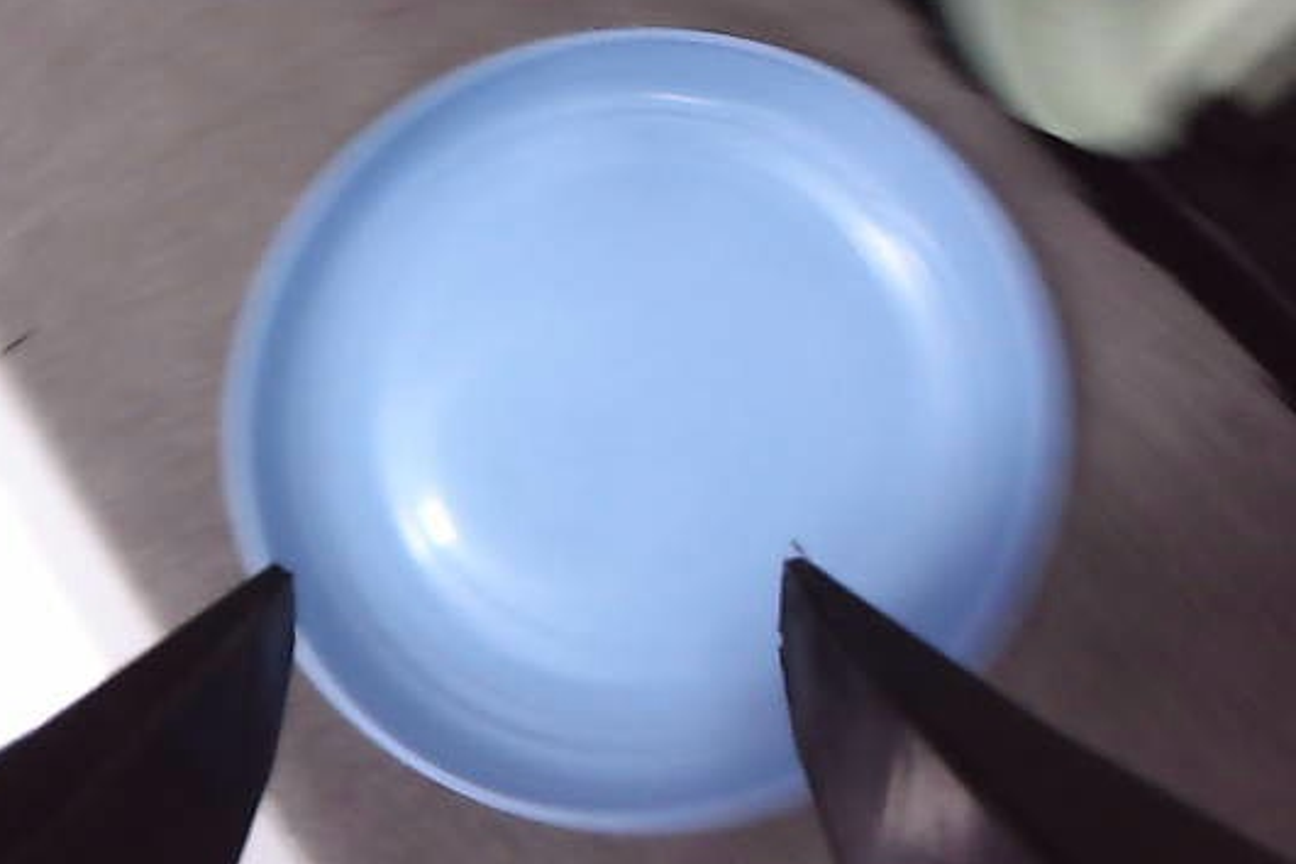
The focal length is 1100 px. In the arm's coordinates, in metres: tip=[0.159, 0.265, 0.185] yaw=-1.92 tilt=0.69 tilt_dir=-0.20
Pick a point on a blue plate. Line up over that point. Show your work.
Blue plate: pixel (648, 313)
Spot straight below the gripper: (607, 651)
Gap right in the image ≈ 0.012 m
Gap up in the image ≈ 0.087 m
Image right, in the arm's axes = (cos(yaw), sin(yaw)) = (cos(-1.92), sin(-1.92)) = (-0.342, -0.940)
Image up, in the arm's axes = (-sin(yaw), cos(yaw)) = (0.940, -0.342)
Move = gap right × image right + gap up × image up = 0.012 × (-0.342, -0.940) + 0.087 × (0.940, -0.342) = (0.078, -0.041) m
Goal = tip + move = (0.159, 0.265) + (0.078, -0.041) = (0.237, 0.224) m
Distance to move = √(0.078² + (-0.041)²) = 0.088 m
Already lined up (within 0.02 m)? 0.088 ≥ 0.02, so no
